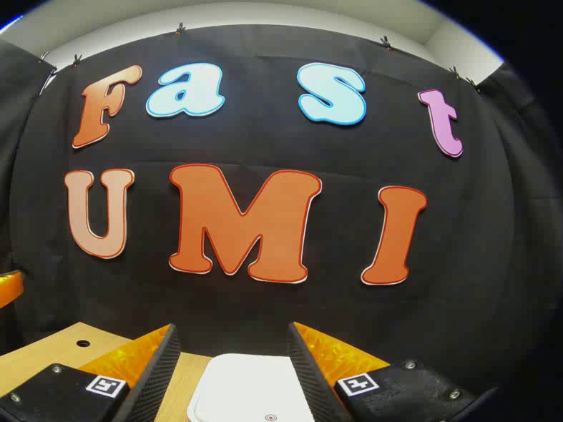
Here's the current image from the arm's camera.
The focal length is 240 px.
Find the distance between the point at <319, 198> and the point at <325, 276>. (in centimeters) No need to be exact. Around 22 cm.
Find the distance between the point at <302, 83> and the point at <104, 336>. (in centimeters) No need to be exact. Around 119 cm.
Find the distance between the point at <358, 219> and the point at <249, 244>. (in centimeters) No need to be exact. Around 28 cm.
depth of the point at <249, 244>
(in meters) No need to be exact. Around 0.54 m.
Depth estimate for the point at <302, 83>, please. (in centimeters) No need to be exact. Around 53 cm.
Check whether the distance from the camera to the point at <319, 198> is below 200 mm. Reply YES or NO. NO.
